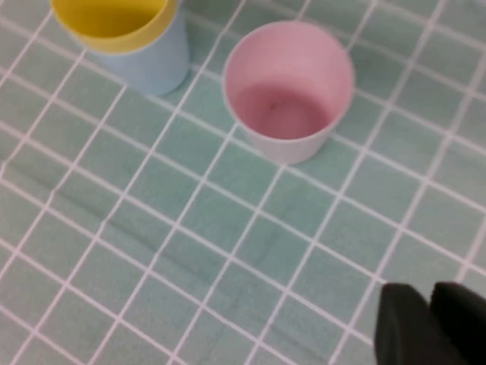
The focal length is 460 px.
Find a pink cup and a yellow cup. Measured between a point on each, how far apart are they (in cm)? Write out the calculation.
Pink cup: pixel (289, 83), depth: about 35.5 cm
Yellow cup: pixel (114, 26), depth: about 35.0 cm
Offset across the image: about 14.0 cm
Depth offset = 35.5 - 35.0 = 0.5 cm
Distance = sqrt(offset across the image^2 + depth offset^2) = sqrt(14.0^2 + 0.5^2) = 14.0 cm
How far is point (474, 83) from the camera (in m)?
0.376
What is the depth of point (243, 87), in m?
0.336
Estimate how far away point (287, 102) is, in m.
0.374
